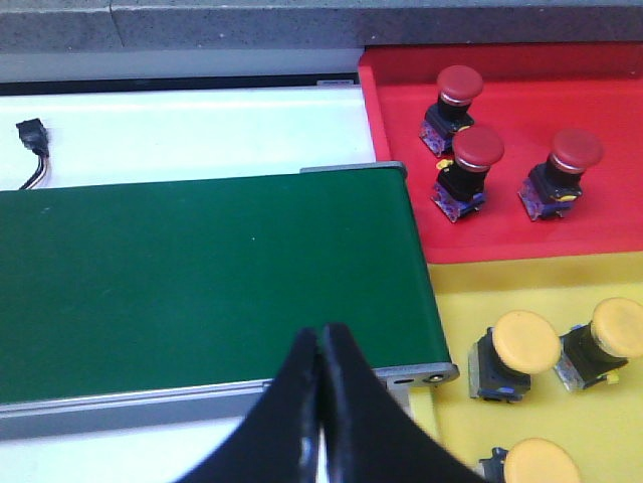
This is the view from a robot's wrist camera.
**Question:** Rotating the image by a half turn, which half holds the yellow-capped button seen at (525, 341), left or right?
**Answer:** left

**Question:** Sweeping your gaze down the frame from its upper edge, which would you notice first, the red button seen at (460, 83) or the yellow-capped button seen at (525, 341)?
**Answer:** the red button

